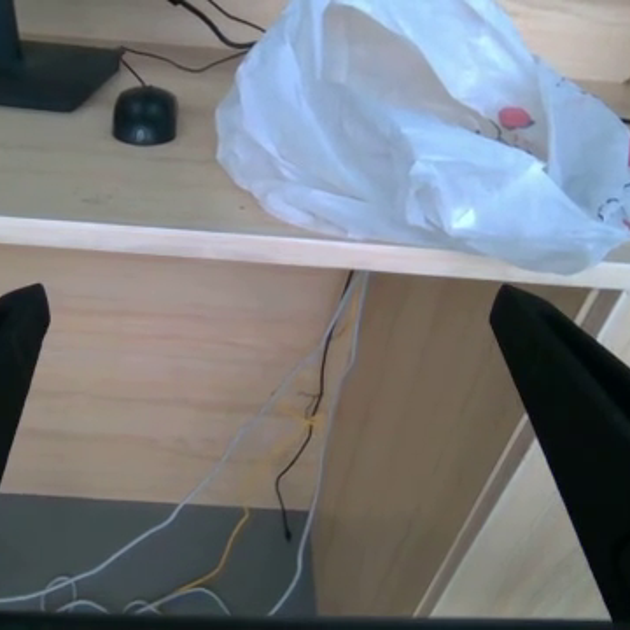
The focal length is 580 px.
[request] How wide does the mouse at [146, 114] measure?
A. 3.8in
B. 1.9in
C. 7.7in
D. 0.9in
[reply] B
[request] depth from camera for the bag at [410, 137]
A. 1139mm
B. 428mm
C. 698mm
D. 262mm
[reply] D
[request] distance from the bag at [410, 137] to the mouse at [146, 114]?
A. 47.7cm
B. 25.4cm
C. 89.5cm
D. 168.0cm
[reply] B
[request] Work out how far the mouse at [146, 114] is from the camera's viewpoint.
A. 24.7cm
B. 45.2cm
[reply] B
